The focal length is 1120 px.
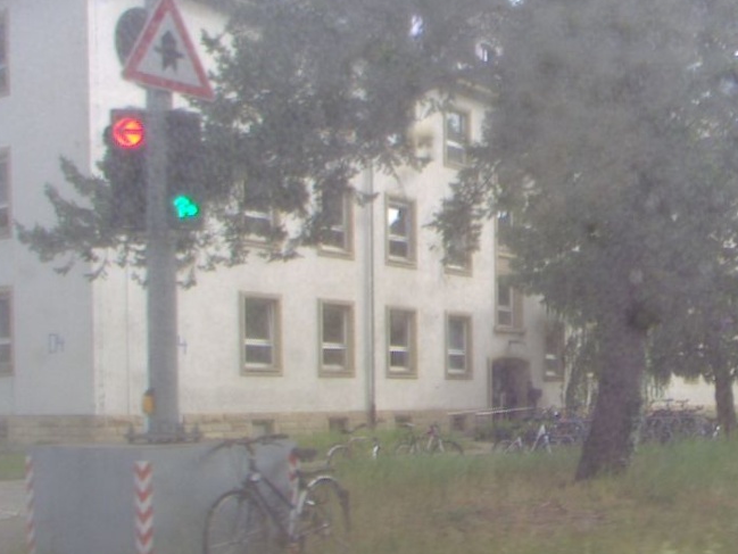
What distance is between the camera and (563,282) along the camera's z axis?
95.1 ft

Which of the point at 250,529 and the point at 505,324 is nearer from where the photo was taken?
the point at 250,529

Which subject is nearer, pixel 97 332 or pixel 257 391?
pixel 97 332

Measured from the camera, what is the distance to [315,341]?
33.8 meters

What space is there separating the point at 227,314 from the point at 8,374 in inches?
228

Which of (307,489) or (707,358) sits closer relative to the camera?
(307,489)

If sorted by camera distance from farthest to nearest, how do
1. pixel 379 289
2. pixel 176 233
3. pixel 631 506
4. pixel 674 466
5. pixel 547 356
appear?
pixel 547 356 > pixel 379 289 > pixel 674 466 > pixel 631 506 > pixel 176 233

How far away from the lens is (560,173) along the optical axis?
26.3 ft

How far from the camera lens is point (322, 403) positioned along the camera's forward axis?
33.8 meters

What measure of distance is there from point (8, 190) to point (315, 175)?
2002 centimetres

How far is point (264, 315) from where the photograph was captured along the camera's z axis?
111 ft

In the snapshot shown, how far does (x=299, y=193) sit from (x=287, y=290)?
20.3 m

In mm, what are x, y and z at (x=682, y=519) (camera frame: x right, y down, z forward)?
(3086, 2280, 10564)

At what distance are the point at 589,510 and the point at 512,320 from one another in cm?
2999

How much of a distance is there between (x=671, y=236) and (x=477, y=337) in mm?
27593

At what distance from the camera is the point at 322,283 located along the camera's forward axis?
34.2 meters

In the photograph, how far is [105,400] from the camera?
93.7 ft

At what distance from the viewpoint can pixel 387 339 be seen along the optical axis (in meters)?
36.1

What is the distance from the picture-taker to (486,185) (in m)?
16.8

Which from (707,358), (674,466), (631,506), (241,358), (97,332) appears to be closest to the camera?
(631,506)

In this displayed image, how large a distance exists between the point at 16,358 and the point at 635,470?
20938 millimetres

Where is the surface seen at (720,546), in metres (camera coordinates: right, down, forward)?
(2.51, 1.84, 7.61)

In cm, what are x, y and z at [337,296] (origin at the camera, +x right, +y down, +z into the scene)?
(-88, 58, 3462)
